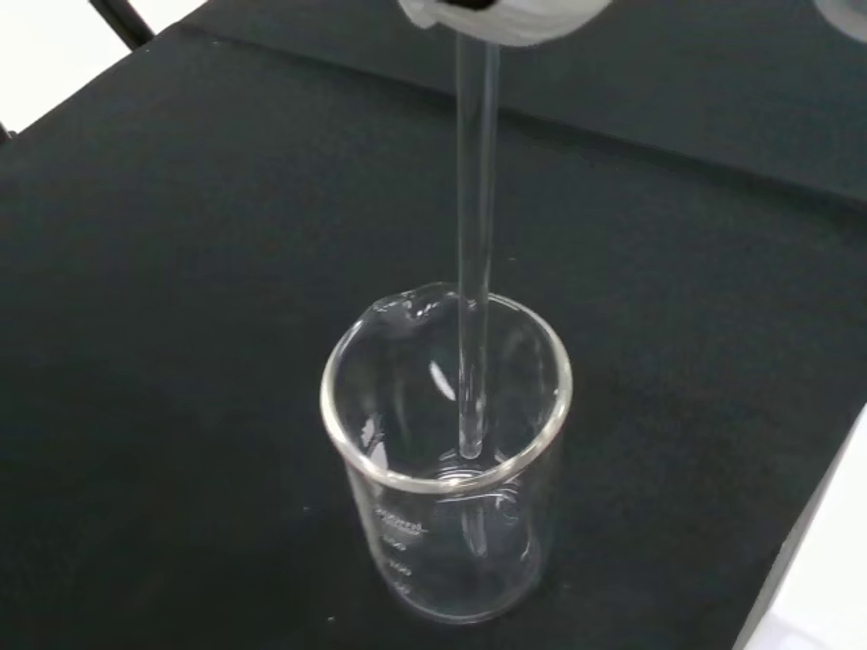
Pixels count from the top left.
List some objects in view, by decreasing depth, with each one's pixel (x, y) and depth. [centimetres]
- clear glass beaker: [457, 539]; 23.1 cm
- white box: [814, 595]; 19.2 cm

